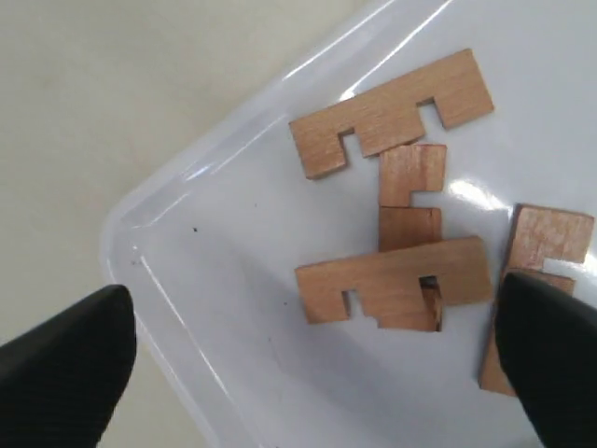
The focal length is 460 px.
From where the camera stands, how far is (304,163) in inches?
7.37

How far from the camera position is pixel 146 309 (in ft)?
0.713

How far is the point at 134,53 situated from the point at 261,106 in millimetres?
65

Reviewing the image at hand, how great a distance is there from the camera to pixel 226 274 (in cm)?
20.7

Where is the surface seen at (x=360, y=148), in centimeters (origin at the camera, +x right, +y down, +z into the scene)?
(2.6, -2.3, 18.7)

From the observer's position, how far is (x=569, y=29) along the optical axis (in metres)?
0.167

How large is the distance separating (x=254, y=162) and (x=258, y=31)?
0.055 meters

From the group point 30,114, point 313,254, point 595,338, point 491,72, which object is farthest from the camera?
point 30,114

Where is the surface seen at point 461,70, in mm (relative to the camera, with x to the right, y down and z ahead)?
(60, -50, 171)

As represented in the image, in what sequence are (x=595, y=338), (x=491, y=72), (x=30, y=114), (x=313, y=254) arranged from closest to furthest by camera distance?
(x=595, y=338)
(x=491, y=72)
(x=313, y=254)
(x=30, y=114)

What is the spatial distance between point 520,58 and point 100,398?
0.173m

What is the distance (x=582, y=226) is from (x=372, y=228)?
7.5 centimetres

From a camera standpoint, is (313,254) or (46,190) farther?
(46,190)

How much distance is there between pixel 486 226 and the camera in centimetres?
17.9

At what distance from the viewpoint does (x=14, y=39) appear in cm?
22.2

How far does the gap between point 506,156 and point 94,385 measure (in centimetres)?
15.5

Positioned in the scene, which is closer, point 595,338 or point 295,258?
point 595,338

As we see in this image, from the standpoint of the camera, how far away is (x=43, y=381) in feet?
0.274

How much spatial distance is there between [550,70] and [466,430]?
0.144 meters

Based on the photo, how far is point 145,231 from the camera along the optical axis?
0.215 metres

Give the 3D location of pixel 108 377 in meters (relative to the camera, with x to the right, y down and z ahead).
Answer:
(-0.044, 0.040, 0.108)

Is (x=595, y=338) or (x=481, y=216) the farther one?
(x=481, y=216)

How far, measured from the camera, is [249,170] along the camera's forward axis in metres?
0.200
